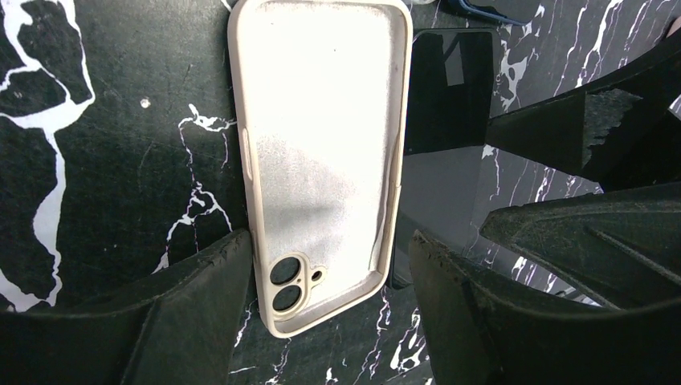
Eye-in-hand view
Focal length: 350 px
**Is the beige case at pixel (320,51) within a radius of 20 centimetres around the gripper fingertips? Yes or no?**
yes

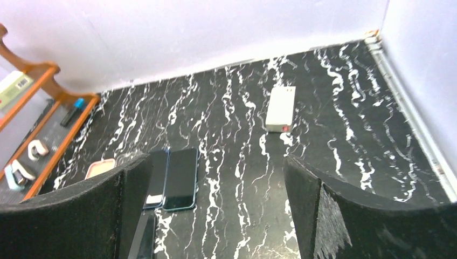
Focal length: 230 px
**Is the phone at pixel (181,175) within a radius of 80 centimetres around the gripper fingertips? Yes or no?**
yes

